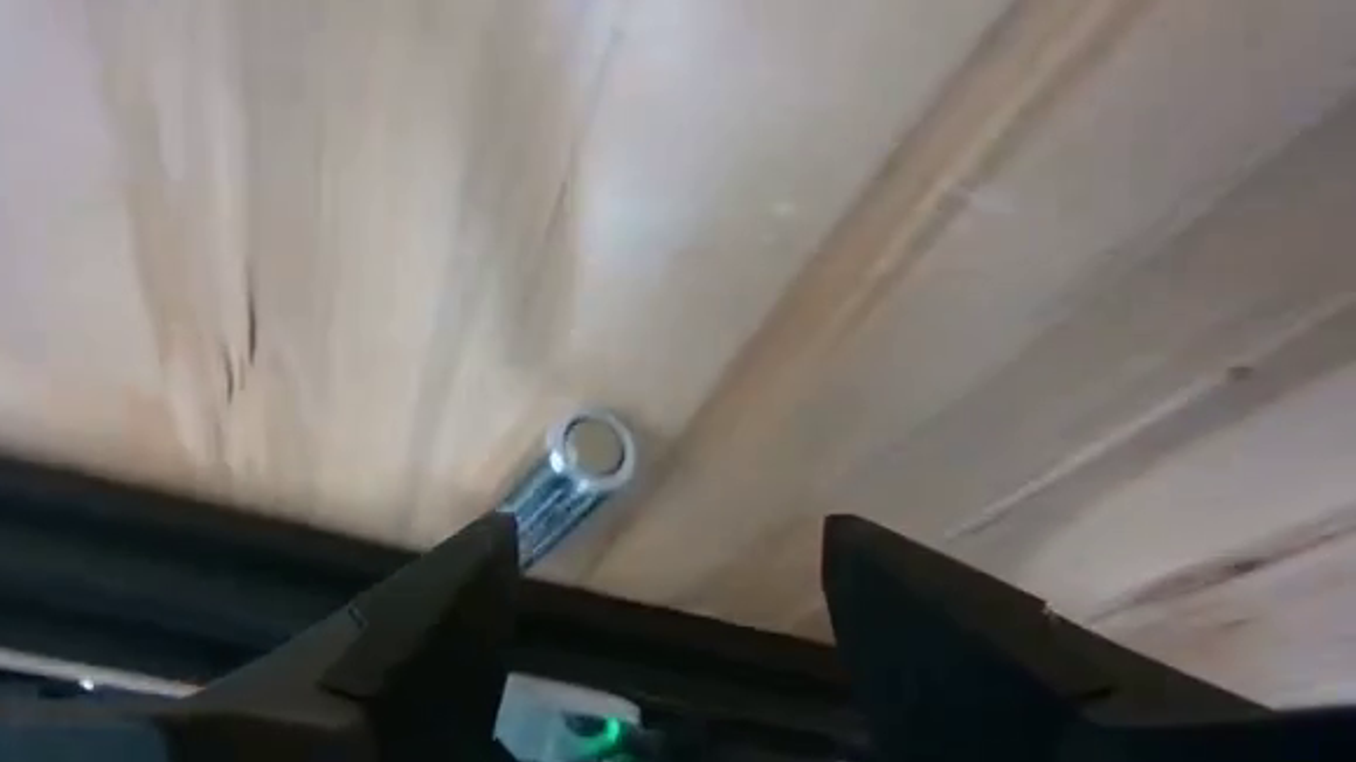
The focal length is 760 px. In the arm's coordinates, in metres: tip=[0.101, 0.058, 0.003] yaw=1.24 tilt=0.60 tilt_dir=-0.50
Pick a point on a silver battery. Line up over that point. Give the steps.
Silver battery: at (573, 480)
Spot straight below the gripper: (690, 446)
Error right in the picture ≈ -0.018 m
Error up in the picture ≈ -0.004 m
Picture right, in the arm's axes = (cos(yaw), sin(yaw)) = (cos(1.24), sin(1.24)) = (0.325, 0.946)
Picture up, in the arm's axes = (-sin(yaw), cos(yaw)) = (-0.946, 0.325)
Move = error right * picture right + error up * picture up = -0.018 * (0.325, 0.946) + (-0.004) * (-0.946, 0.325) = (-0.002, -0.018) m
Target = tip + move = (0.101, 0.058) + (-0.002, -0.018) = (0.099, 0.040) m
Distance to move = sqrt((-0.002)^2 + (-0.018)^2) = 0.018 m
Lined up already (within 0.02 m)? 0.018 < 0.02, so yes
